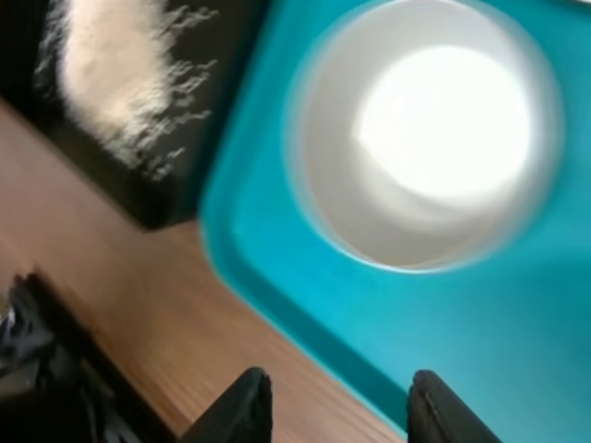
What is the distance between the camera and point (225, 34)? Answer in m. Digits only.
0.339

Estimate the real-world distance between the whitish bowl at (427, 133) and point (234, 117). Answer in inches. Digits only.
4.9

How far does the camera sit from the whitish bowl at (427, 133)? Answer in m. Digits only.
0.252

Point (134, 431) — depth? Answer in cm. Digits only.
38.7

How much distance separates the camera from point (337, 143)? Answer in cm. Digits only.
26.6

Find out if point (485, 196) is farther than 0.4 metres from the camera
No

